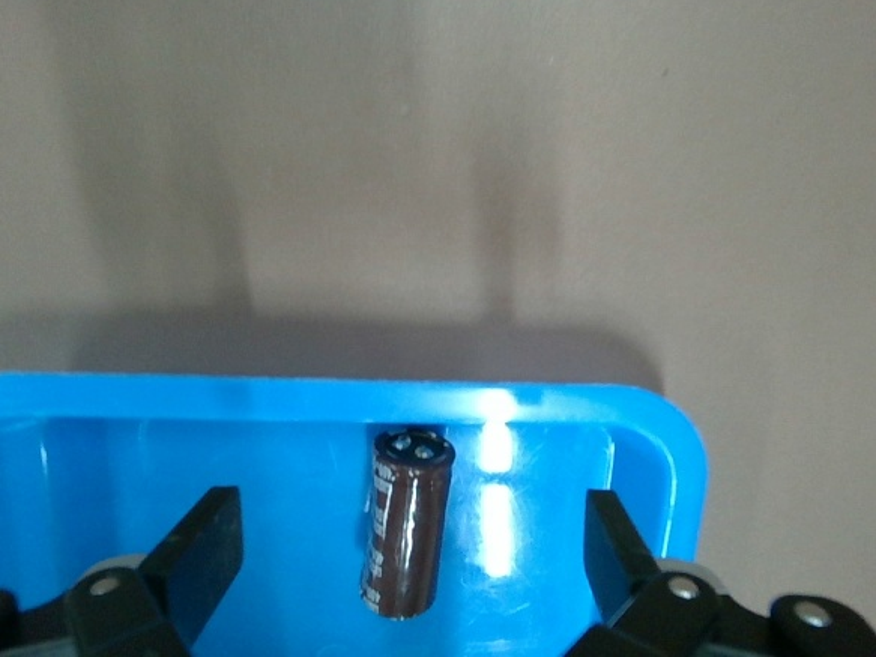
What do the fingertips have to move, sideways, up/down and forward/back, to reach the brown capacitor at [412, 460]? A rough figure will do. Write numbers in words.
Left: zero centimetres / up: one centimetre / forward: three centimetres.

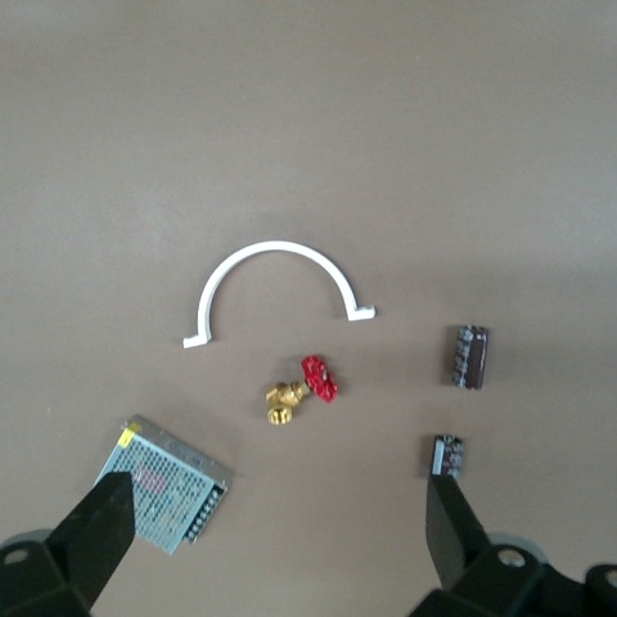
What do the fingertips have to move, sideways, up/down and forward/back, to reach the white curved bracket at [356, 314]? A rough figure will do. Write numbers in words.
Right: six centimetres / up: three centimetres / forward: thirty-four centimetres.

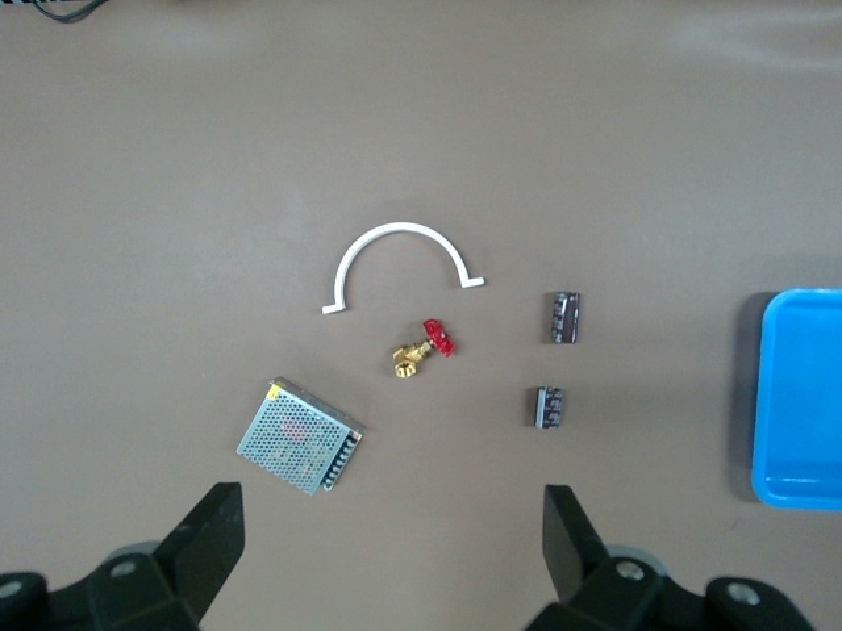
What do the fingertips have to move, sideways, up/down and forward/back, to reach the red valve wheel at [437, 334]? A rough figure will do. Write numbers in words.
Right: two centimetres / up: one centimetre / forward: forty-four centimetres.

